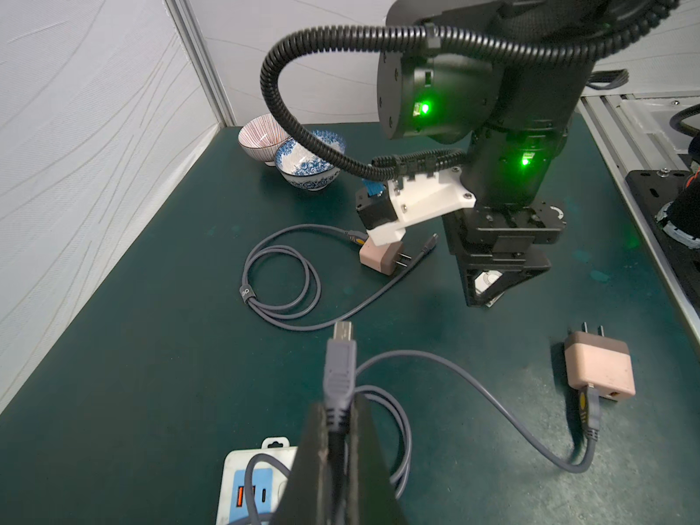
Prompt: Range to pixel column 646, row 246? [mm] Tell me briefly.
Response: Pixel column 646, row 246 is at a depth of 375 mm.

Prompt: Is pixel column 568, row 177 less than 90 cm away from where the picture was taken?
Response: yes

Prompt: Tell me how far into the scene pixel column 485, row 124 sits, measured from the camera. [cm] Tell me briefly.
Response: Pixel column 485, row 124 has a depth from the camera of 18.7 cm.

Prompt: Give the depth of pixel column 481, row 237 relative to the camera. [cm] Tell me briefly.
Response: In this image, the depth of pixel column 481, row 237 is roughly 22.6 cm.

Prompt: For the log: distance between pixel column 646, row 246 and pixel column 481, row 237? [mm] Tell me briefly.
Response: distance from pixel column 646, row 246 to pixel column 481, row 237 is roughly 289 mm

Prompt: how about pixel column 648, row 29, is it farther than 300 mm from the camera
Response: no

